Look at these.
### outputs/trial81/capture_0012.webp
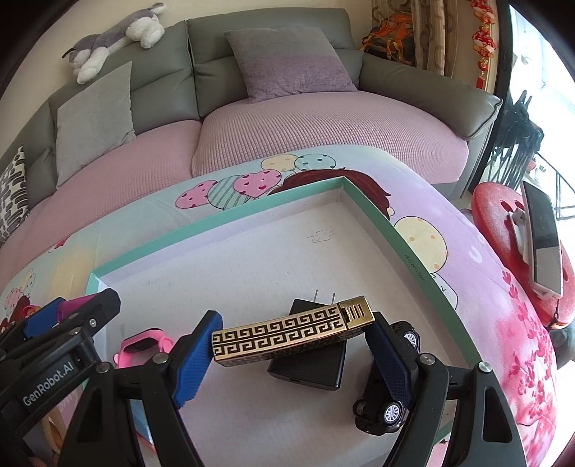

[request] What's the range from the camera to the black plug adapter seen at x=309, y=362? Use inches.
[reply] roughly 4.4 in
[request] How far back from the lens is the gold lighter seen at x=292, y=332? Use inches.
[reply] roughly 3.8 in
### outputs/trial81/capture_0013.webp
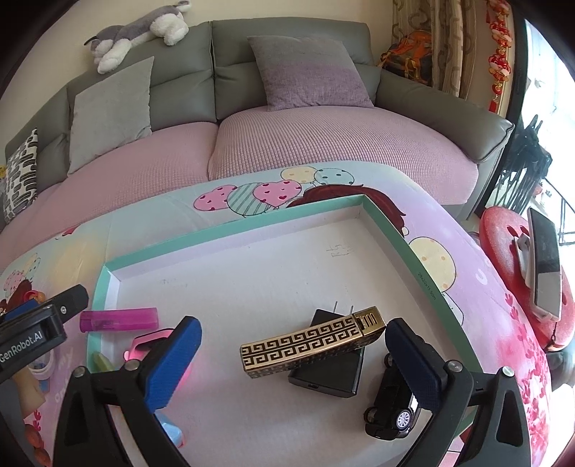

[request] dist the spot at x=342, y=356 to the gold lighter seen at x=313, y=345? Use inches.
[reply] roughly 1.0 in
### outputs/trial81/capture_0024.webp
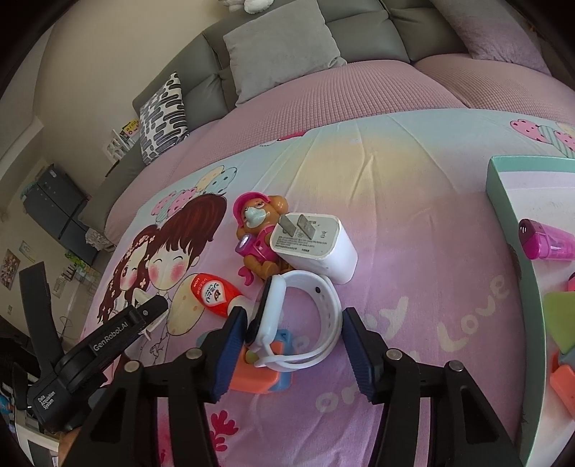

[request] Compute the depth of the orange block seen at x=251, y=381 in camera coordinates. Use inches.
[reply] roughly 4.3 in
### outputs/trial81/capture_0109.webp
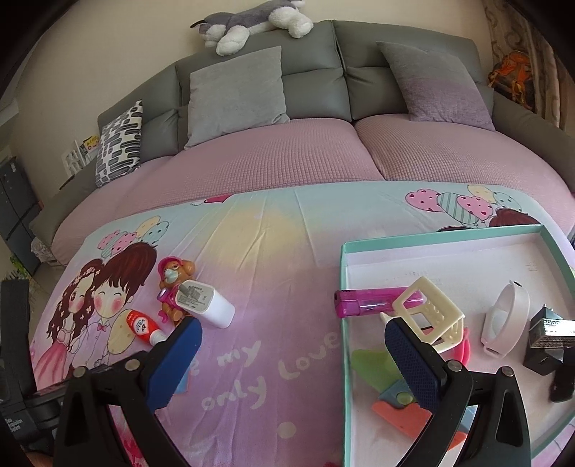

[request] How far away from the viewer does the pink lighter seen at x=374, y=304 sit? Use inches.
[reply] roughly 5.7 in
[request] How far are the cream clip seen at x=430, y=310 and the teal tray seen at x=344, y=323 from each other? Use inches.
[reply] roughly 2.3 in
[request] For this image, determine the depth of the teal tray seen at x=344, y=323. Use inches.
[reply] roughly 5.8 in
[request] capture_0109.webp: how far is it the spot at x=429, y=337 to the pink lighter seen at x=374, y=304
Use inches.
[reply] roughly 1.9 in
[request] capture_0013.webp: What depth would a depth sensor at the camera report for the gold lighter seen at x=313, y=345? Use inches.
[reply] roughly 4.3 in
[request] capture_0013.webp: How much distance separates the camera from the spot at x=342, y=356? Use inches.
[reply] roughly 4.7 in
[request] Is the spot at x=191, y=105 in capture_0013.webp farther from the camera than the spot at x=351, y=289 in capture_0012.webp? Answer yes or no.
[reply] yes
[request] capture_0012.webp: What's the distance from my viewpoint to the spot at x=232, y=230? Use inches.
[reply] roughly 8.2 in
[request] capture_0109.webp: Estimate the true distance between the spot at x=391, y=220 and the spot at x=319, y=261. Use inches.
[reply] roughly 4.1 in
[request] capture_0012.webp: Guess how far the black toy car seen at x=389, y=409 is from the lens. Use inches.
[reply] roughly 3.5 in
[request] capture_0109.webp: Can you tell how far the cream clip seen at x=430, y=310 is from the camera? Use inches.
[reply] roughly 4.6 in
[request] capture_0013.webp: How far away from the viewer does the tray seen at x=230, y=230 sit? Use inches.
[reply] roughly 7.9 in
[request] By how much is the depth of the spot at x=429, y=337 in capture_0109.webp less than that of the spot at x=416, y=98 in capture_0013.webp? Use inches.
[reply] 20.5 in
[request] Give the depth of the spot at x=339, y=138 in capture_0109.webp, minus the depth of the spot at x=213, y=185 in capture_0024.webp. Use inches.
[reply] 8.1 in
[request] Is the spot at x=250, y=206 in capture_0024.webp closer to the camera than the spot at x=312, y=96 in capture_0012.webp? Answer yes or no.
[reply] yes
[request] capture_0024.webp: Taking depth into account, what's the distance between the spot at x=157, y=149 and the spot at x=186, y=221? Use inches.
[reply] roughly 36.2 in
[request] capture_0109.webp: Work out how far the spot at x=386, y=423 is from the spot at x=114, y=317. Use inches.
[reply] roughly 13.0 in
